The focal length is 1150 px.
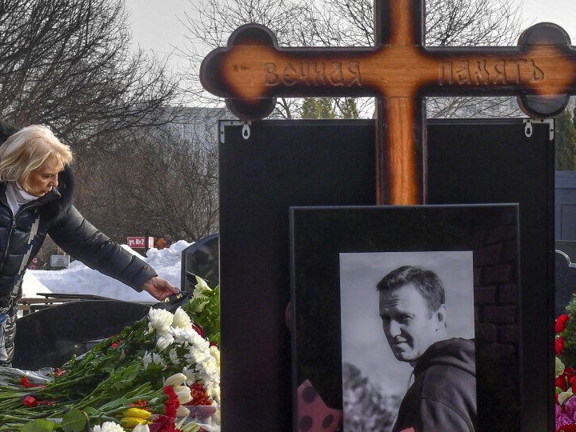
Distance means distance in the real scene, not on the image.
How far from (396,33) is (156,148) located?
24902 millimetres

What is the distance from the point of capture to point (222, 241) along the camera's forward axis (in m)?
2.51

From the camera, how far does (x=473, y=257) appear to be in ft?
8.14

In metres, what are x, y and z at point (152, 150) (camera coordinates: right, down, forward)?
(-3.20, -1.54, 26.96)

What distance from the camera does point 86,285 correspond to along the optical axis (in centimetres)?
1370

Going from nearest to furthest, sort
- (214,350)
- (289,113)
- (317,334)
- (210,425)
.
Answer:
(317,334), (210,425), (214,350), (289,113)

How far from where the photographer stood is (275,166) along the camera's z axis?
252 cm

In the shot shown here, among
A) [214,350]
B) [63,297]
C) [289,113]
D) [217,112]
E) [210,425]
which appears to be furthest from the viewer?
[217,112]

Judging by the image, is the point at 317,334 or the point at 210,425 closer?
the point at 317,334

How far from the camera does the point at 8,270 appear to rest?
4590 millimetres

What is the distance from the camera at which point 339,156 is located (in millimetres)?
2569

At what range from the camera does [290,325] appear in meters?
2.46

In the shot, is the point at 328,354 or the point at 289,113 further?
the point at 289,113

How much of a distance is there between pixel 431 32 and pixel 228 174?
17.2 m

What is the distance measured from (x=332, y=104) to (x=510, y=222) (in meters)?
11.6

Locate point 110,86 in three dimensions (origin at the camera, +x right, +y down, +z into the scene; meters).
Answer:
(-3.71, -2.71, 23.70)

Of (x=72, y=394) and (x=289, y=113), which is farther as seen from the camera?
(x=289, y=113)

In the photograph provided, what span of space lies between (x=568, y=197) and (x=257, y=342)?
2409 centimetres

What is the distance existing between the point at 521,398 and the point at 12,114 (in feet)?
70.2

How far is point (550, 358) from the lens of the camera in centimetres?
260

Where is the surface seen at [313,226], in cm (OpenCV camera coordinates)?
(5, 2, 243)

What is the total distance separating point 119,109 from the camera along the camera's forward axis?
77.7ft

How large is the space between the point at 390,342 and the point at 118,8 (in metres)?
21.9
